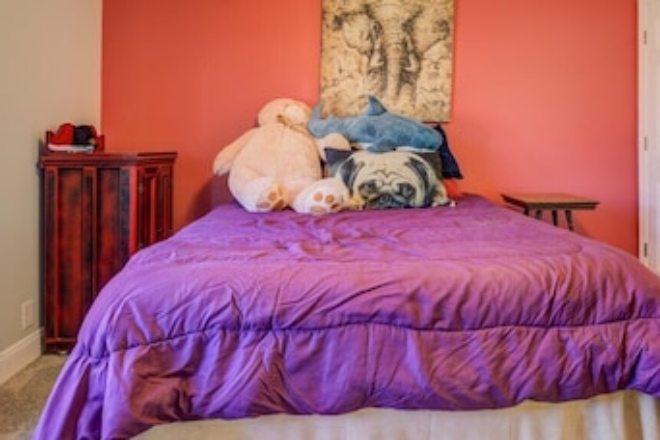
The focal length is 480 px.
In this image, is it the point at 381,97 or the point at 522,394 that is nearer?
the point at 522,394

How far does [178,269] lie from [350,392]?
56 cm

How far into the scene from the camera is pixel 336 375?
128cm

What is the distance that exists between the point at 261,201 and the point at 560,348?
1.60 metres

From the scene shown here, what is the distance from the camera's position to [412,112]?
10.3ft

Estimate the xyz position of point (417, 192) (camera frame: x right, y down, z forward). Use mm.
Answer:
(471, -158, 2454)

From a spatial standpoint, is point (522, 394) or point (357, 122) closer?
point (522, 394)

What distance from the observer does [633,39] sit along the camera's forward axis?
9.96 feet

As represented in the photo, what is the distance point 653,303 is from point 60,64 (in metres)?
2.97

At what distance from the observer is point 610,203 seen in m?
3.22

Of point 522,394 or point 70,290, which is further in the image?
point 70,290

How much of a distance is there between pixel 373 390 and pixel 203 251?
67cm

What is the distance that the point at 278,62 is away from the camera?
10.4 ft

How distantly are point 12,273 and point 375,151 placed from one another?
181cm

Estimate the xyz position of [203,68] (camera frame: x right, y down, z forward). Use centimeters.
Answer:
(-80, -102, 319)

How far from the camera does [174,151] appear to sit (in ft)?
10.8

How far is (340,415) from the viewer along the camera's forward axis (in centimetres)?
135

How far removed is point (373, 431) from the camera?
1.36 m

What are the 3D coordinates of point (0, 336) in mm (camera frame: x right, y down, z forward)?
(-1411, 474, 2470)

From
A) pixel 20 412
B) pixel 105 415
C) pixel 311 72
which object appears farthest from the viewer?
pixel 311 72

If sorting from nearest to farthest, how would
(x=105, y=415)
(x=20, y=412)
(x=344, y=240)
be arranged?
(x=105, y=415) → (x=344, y=240) → (x=20, y=412)

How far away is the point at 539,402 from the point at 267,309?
0.77 meters

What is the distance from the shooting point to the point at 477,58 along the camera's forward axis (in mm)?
3107
